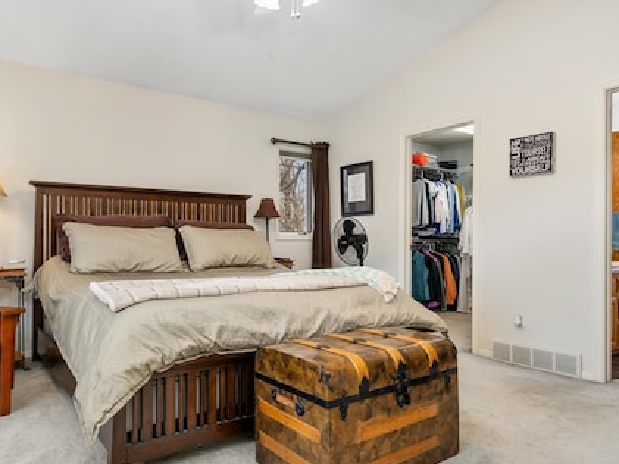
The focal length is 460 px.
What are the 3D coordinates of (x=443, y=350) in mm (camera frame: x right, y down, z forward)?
(556, 506, 2027)

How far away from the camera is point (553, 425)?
8.24 feet

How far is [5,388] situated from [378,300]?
205 centimetres

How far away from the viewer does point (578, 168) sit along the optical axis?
3.49m

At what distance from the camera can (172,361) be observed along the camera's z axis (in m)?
1.79

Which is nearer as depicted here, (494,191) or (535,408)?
(535,408)

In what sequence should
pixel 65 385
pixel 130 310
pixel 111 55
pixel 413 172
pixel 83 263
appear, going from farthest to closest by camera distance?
1. pixel 413 172
2. pixel 111 55
3. pixel 83 263
4. pixel 65 385
5. pixel 130 310

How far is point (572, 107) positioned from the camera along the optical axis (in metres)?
3.54

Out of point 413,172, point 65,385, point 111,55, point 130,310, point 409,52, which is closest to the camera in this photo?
point 130,310

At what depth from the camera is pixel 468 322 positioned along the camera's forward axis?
215 inches

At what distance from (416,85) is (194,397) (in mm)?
3597

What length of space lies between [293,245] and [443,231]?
2.04 meters

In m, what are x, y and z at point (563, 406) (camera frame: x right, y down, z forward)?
(1.44, 1.00, 2.81)

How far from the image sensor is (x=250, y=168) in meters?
4.81

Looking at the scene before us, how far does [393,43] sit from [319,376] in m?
3.40

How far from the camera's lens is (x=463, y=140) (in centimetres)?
668

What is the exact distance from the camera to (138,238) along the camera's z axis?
3.19 metres

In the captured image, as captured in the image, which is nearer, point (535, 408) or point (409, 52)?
point (535, 408)

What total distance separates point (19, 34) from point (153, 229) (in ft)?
5.48

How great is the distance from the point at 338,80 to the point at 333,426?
12.2 feet

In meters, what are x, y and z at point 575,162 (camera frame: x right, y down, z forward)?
(1.83, -0.48, 3.51)

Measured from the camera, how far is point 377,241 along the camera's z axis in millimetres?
4833
